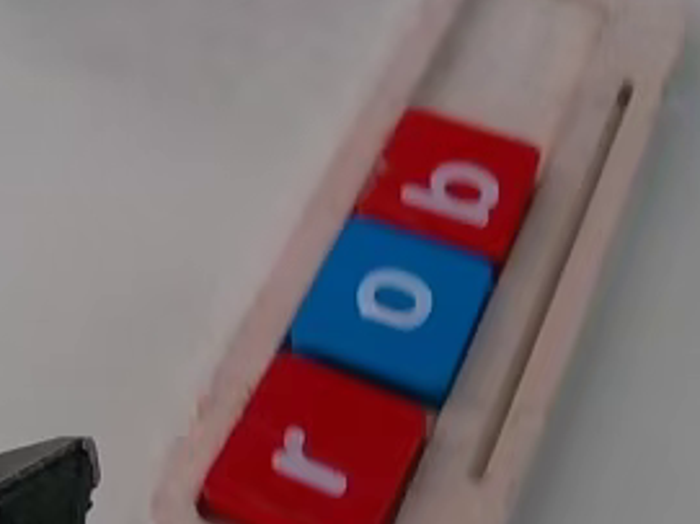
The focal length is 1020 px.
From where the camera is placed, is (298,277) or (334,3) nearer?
(298,277)

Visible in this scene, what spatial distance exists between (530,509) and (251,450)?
5.1 centimetres

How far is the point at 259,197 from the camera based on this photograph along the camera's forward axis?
21.7 cm

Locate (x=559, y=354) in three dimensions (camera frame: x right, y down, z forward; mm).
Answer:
(39, 18, 191)

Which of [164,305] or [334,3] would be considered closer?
[164,305]

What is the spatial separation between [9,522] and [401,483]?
0.101 m

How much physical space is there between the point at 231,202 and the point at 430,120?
45mm

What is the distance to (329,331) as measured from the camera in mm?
186

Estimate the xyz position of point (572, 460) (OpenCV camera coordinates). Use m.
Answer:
(0.041, 0.036, 0.184)

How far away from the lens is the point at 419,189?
0.677 feet

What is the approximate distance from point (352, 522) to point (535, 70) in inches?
4.72

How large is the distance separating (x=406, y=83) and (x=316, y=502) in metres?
0.102

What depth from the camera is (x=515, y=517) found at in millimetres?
177

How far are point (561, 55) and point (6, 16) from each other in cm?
12.8

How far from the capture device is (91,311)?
7.82 inches

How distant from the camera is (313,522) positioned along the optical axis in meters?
0.164

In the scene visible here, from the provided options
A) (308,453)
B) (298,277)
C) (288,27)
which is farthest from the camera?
(288,27)

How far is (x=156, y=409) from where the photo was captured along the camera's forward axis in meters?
0.187

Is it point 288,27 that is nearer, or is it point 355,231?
point 355,231

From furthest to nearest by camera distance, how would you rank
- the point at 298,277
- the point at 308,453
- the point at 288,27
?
the point at 288,27
the point at 298,277
the point at 308,453

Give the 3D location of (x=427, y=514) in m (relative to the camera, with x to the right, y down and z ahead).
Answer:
(0.013, 0.043, 0.171)

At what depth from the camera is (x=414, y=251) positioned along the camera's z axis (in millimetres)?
198

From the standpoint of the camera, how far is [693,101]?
0.238 meters
